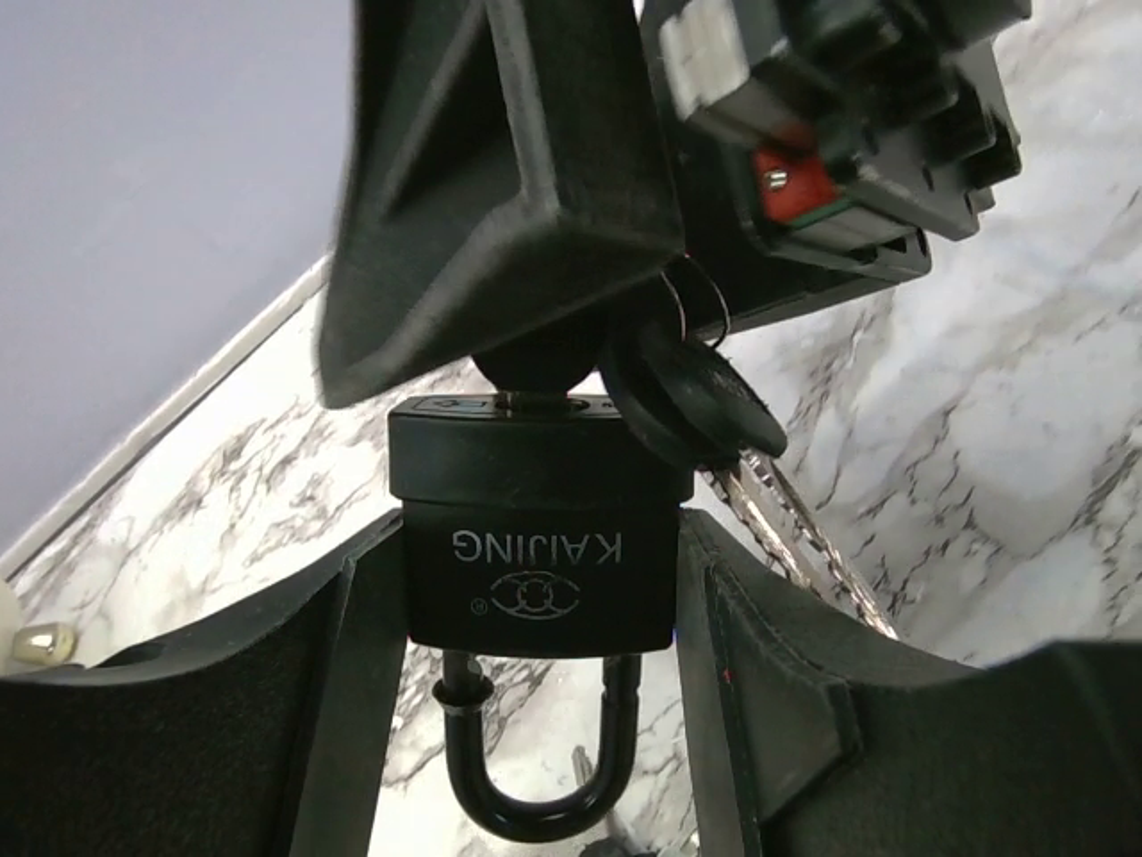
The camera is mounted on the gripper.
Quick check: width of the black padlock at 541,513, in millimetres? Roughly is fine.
50
